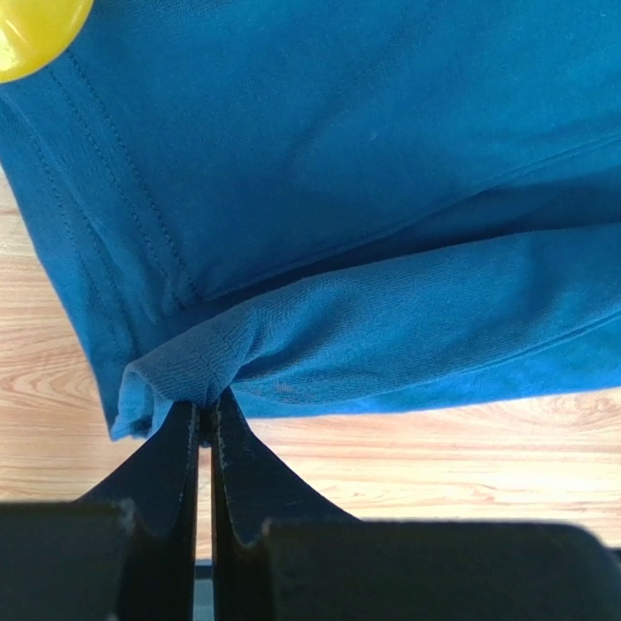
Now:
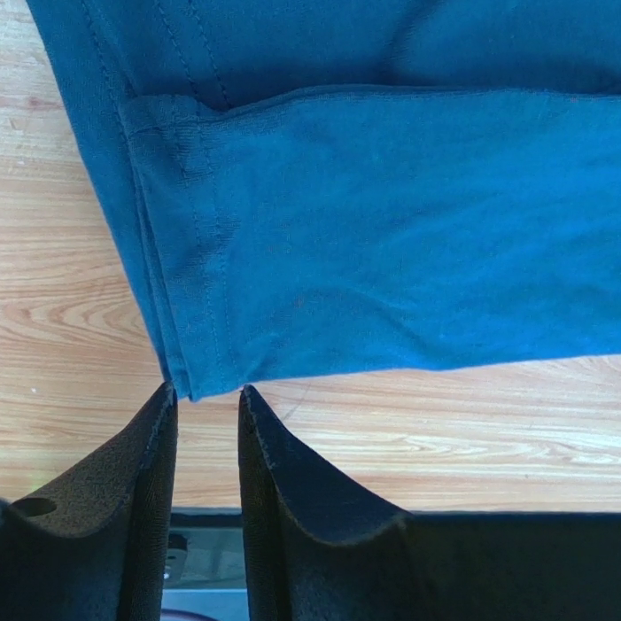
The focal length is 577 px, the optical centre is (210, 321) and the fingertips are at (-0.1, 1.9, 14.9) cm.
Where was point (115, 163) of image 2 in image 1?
[68, 262]
